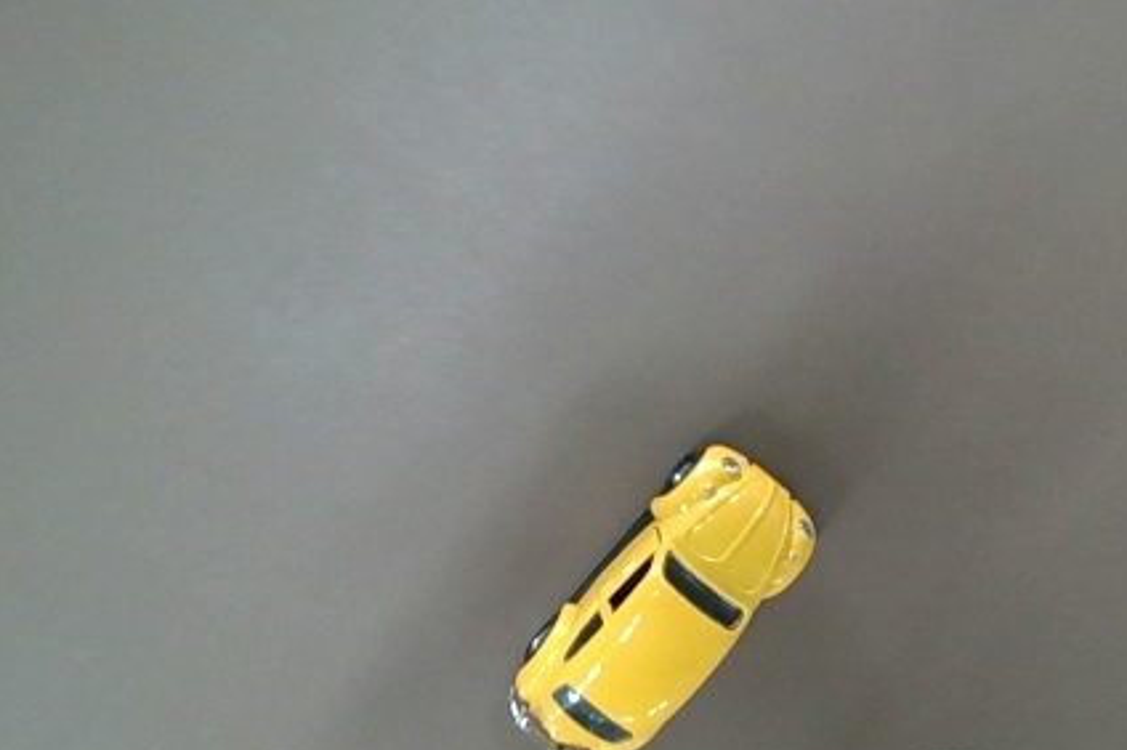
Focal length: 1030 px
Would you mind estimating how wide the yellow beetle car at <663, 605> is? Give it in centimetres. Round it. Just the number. 5
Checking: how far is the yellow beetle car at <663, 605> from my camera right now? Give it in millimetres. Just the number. 296
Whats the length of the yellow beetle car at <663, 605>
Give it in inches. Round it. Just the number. 4
